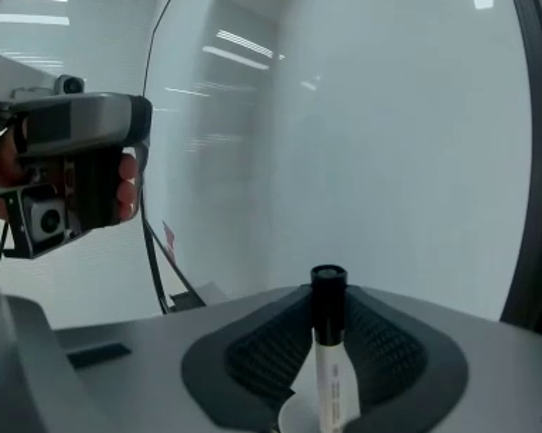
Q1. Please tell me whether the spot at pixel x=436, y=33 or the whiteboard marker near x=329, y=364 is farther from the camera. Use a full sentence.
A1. In terms of distance to the camera, between the spot at pixel x=436, y=33 and the whiteboard marker near x=329, y=364 the larger belongs to the whiteboard marker near x=329, y=364.

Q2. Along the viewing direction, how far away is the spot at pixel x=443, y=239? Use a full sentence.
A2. In camera coordinates, the spot at pixel x=443, y=239 has a depth of 8.5 cm.

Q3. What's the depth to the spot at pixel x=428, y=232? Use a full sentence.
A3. Relative to the camera, the spot at pixel x=428, y=232 sits at a depth of 9.2 cm.

